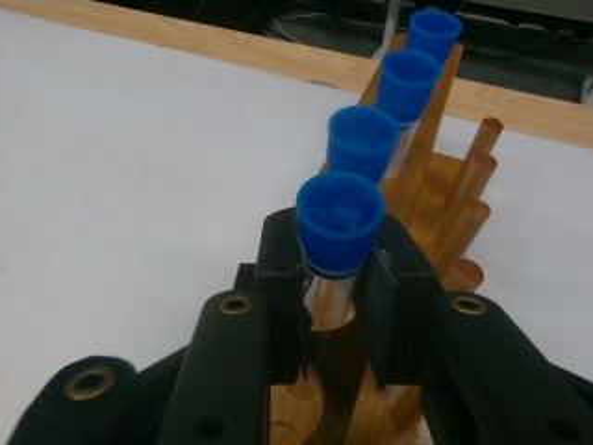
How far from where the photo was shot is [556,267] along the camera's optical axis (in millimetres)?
220

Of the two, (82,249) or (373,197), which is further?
(82,249)

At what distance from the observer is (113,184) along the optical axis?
258 mm

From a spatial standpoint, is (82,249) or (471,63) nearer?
(82,249)

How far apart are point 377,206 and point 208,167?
20.9 centimetres

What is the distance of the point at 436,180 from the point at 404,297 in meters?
0.183

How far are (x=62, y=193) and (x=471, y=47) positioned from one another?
183.3 centimetres

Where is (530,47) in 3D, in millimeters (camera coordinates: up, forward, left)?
(732, 1689, -980)

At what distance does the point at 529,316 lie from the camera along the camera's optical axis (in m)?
0.199

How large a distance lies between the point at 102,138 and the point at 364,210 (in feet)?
0.873

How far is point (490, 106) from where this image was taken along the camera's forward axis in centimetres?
35.5

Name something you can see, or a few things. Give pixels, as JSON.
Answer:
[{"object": "wooden rack", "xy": [443, 186]}]

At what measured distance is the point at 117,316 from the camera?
0.648ft

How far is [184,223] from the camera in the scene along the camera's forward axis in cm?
23.7

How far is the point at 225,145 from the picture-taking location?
285 mm

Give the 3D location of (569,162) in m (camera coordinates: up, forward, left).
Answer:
(0.041, 0.276, -0.186)

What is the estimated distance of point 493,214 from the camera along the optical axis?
0.245 m

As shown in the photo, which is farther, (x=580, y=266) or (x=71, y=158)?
(x=71, y=158)
